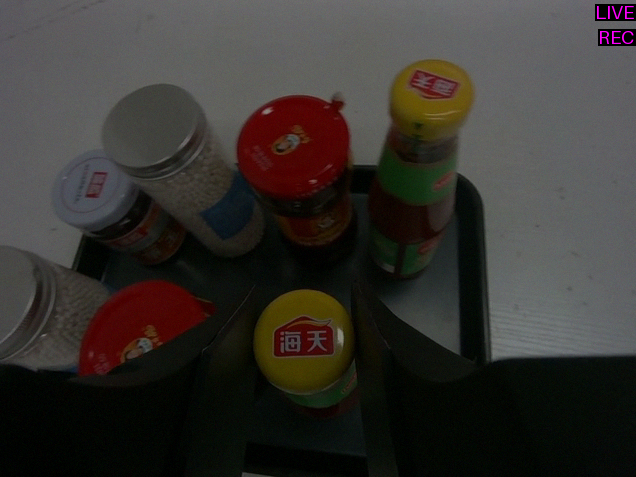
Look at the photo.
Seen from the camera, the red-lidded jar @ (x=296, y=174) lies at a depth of 21.1cm.
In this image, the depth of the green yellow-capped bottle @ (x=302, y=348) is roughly 11.5cm.
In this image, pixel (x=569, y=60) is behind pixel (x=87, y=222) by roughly 11.3cm.
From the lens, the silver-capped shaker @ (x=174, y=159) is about 21.2cm away.
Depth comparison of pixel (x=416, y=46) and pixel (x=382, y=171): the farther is pixel (x=416, y=46).
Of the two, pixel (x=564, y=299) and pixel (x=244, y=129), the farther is pixel (x=564, y=299).
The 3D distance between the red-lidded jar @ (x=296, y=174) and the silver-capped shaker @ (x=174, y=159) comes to 6.7cm.
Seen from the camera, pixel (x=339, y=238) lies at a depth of 29.8cm.
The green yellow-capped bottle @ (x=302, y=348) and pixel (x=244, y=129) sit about 15.2cm from each other.
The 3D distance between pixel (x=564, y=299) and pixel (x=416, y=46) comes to 28.7cm.
